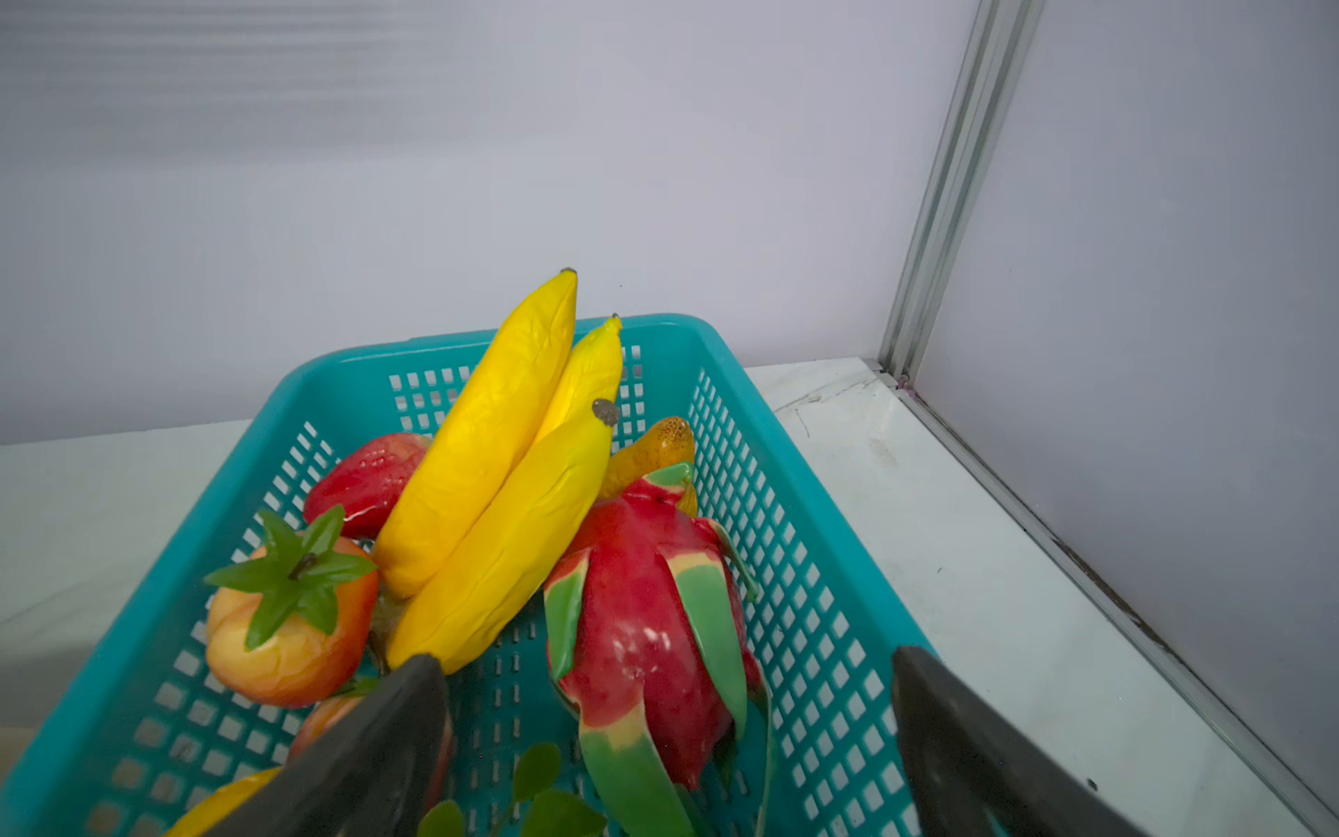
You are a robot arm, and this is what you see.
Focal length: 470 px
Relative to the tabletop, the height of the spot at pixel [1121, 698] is 0 mm.
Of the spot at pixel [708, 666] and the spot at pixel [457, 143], the spot at pixel [457, 143] is higher.
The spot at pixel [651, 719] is 69 mm above the tabletop.
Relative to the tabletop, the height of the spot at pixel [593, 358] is 140 mm.
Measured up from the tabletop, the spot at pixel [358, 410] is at 76 mm.
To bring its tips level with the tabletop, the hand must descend 158 mm.
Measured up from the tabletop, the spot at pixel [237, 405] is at 0 mm.
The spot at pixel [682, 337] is 97 mm above the tabletop.
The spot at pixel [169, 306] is 93 mm above the tabletop.
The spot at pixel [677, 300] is 61 mm above the tabletop.
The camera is 254 mm above the tabletop.
